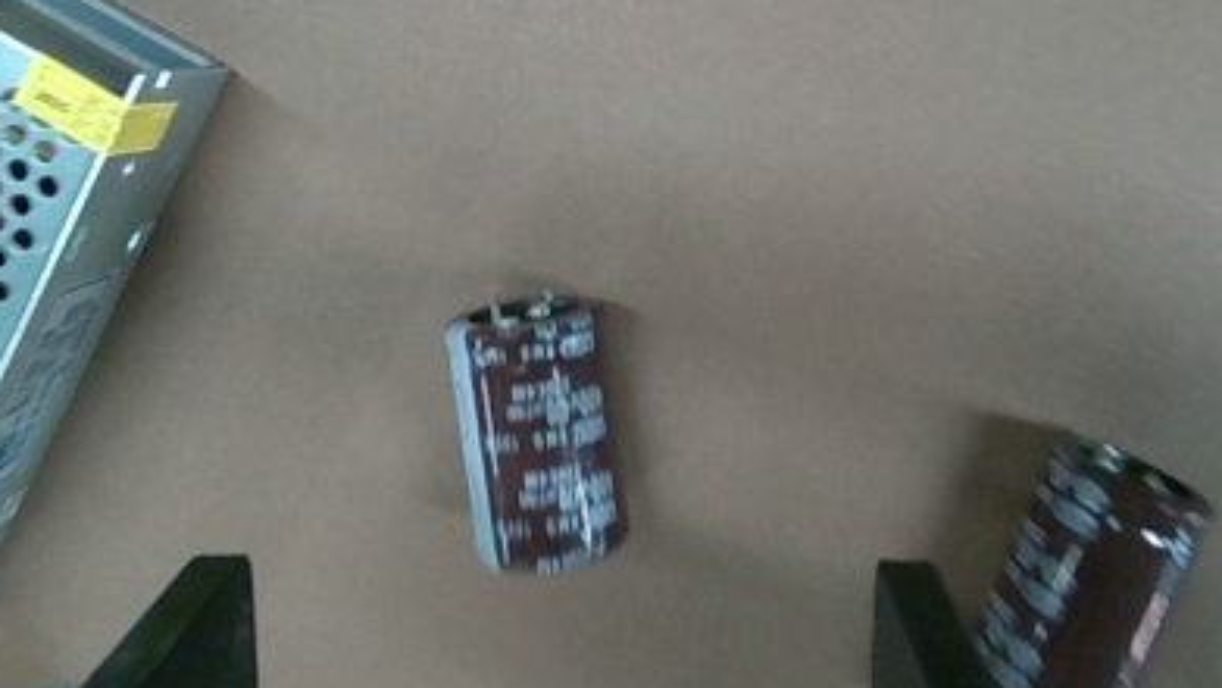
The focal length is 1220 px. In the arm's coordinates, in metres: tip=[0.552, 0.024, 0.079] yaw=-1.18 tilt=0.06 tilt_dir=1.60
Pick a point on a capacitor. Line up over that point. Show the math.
Capacitor: at (548, 511)
Going straight down, the gripper lands at: (604, 487)
Offset right in the image: about -0.010 m
Offset up in the image: about -0.003 m
Image right, in the arm's axes = (cos(yaw), sin(yaw)) = (cos(-1.18), sin(-1.18)) = (0.381, -0.925)
Image up, in the arm's axes = (-sin(yaw), cos(yaw)) = (0.925, 0.381)
Move = offset right * image right + offset up * image up = -0.010 * (0.381, -0.925) + (-0.003) * (0.925, 0.381) = (-0.007, 0.008) m
Goal = tip + move = (0.552, 0.024) + (-0.007, 0.008) = (0.545, 0.032) m
Length of the move = sqrt((-0.007)^2 + 0.008^2) = 0.011 m
Lined up before moving (within 0.02 m)? 0.011 < 0.02, so yes
